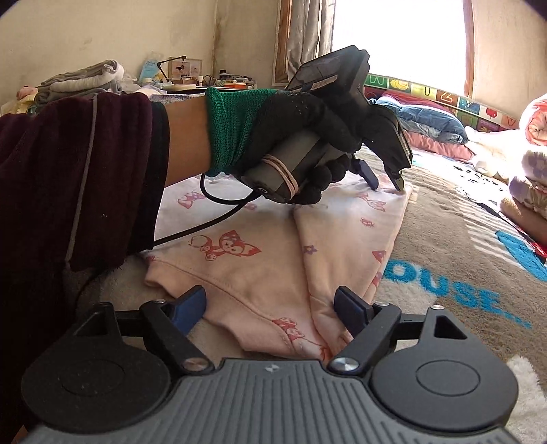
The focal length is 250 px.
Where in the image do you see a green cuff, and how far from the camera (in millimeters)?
[235,126], 165 millimeters

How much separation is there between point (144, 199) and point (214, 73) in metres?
2.486

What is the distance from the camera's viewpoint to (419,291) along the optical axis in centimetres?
15.5

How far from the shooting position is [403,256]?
7.59 inches

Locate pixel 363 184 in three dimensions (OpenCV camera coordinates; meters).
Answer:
(0.130, -0.064, 0.334)

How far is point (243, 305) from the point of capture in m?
0.140

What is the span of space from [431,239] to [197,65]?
239.2 cm

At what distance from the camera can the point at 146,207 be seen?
15.1 cm

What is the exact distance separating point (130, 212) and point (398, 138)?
0.778 feet

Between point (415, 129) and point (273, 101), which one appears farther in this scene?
point (415, 129)

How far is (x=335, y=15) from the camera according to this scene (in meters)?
1.335

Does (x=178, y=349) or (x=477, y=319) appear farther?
(x=477, y=319)

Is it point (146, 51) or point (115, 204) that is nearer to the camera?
point (115, 204)

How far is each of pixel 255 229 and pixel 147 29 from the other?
2.143m

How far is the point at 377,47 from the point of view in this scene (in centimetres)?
133.6

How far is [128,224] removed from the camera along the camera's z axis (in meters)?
0.139

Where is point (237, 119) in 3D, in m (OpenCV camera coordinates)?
(-0.023, -0.077, 0.164)

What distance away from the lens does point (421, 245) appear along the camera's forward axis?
0.213 metres

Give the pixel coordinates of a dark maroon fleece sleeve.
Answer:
(72, 177)
